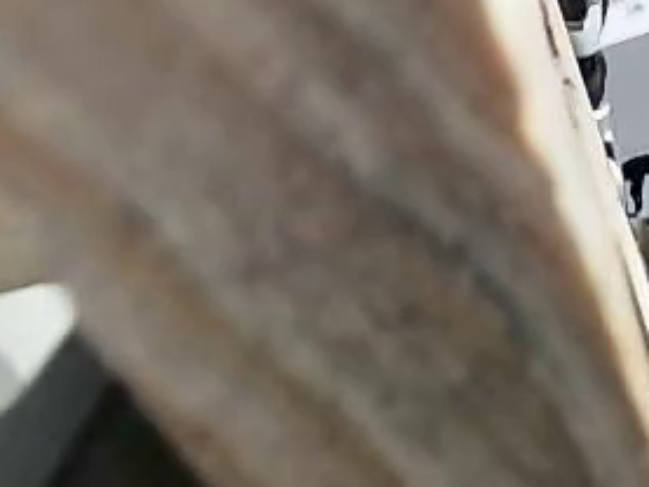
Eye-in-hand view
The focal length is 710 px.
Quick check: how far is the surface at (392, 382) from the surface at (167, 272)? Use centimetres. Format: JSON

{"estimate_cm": 2.1}

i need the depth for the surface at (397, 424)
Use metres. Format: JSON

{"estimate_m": 0.056}

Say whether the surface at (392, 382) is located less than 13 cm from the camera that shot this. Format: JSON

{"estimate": true}

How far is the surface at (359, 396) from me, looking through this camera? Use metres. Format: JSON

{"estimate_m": 0.057}

